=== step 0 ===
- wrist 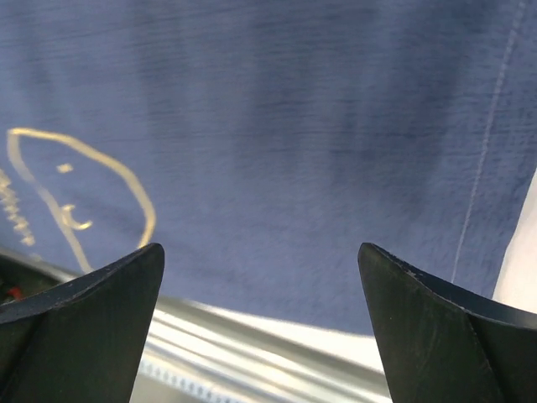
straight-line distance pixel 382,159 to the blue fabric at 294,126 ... 0.047 m
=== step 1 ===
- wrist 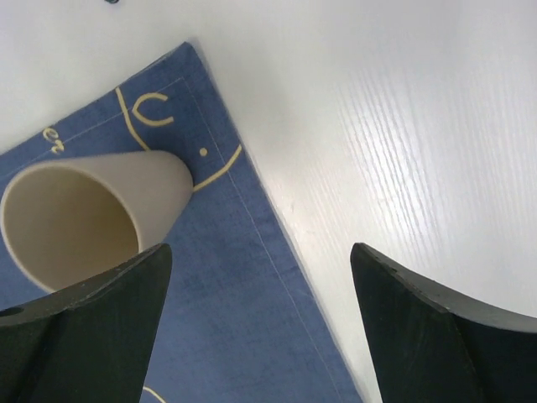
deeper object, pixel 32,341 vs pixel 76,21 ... Pixel 76,21
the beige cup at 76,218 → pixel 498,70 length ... 0.335 m
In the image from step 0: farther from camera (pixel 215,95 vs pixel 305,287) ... Pixel 305,287
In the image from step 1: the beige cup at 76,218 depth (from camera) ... 0.238 m
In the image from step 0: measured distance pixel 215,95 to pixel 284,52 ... 0.044 m
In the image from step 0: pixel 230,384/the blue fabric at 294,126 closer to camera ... The blue fabric at 294,126
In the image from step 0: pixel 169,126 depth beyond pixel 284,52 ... 0.043 m
